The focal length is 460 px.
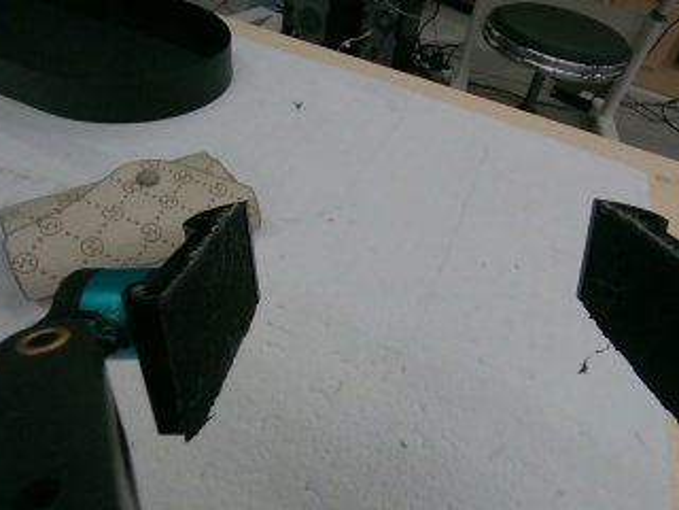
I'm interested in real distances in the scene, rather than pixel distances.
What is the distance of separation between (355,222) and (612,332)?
192mm

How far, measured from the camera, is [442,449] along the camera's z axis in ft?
0.603

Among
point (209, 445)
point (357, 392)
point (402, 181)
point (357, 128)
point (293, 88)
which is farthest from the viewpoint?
point (293, 88)

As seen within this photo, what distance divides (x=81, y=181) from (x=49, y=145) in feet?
0.141

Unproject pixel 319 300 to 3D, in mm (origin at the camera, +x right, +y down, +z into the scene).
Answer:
(-9, 23, 232)

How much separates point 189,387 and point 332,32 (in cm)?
164.8

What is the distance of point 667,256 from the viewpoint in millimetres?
78

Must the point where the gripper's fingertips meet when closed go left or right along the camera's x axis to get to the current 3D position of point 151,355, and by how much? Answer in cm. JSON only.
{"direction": "left", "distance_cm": 4.8}

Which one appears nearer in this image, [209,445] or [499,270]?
[209,445]

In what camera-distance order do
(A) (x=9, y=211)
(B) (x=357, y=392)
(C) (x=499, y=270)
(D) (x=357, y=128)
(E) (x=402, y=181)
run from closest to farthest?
(B) (x=357, y=392) → (A) (x=9, y=211) → (C) (x=499, y=270) → (E) (x=402, y=181) → (D) (x=357, y=128)

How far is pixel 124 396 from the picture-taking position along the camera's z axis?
0.620ft

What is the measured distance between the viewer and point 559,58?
87.6cm

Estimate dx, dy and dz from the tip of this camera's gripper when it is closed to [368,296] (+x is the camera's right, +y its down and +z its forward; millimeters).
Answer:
(-4, 13, 126)

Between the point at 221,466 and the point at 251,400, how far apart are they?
27mm

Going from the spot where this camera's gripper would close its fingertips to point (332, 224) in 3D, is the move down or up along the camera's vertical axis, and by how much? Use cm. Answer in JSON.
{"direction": "up", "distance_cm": 2.7}

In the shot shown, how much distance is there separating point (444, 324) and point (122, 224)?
0.519 feet

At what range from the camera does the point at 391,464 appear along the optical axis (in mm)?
179

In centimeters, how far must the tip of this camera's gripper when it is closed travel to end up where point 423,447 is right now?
10.2

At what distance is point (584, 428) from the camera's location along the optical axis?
195 millimetres

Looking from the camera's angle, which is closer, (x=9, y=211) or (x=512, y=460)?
(x=512, y=460)

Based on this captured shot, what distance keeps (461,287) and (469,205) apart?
0.076 m

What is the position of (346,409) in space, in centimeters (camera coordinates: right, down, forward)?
(0.4, 6.4, 19.3)

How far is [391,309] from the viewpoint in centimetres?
23.2

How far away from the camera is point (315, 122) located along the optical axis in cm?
35.0

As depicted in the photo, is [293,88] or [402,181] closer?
[402,181]

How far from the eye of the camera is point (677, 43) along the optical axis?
199.3 centimetres

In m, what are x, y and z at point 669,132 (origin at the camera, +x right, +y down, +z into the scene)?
(1.386, -0.514, 1.808)
